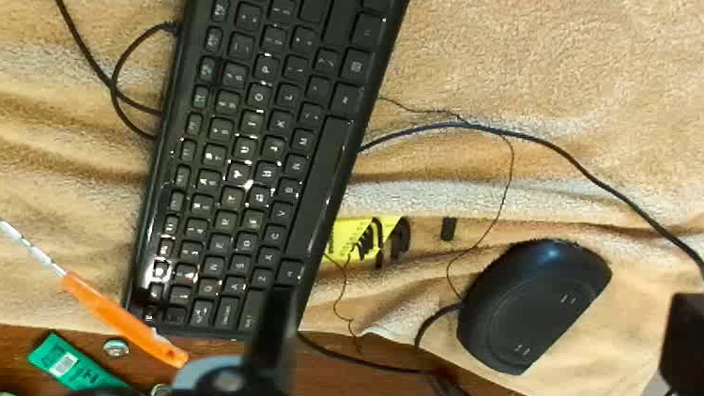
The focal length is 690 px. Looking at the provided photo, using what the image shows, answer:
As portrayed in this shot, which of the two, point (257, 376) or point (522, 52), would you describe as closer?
point (257, 376)

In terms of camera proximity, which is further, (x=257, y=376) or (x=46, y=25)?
(x=46, y=25)

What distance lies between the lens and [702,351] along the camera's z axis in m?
0.142

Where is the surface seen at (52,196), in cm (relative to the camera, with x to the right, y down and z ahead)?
(-21.2, -0.1, 48.7)

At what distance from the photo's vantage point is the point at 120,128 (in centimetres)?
48.2

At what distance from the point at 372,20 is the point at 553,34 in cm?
14.5

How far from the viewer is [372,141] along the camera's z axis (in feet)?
1.702

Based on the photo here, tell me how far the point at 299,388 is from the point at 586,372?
286 millimetres

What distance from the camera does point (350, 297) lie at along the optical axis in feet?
1.878

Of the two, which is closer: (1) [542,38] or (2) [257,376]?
(2) [257,376]

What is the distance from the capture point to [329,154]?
19.27 inches

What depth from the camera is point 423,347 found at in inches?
24.48

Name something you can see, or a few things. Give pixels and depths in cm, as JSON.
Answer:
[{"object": "orange handle", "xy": [116, 315], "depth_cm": 47.5}]

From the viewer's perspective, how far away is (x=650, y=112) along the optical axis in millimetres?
558

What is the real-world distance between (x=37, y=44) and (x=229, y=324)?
238 mm

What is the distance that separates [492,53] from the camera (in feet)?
1.673

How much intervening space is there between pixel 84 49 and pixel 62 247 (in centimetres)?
15.3

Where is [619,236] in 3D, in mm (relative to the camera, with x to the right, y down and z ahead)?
(230, 34, 591)
